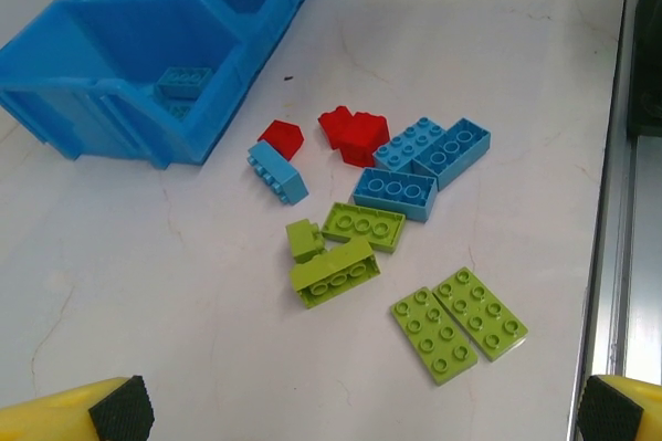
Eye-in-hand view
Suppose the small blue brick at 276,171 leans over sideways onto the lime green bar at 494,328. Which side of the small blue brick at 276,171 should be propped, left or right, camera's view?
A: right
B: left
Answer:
A
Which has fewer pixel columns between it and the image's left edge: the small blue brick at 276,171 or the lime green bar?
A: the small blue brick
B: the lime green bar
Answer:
A
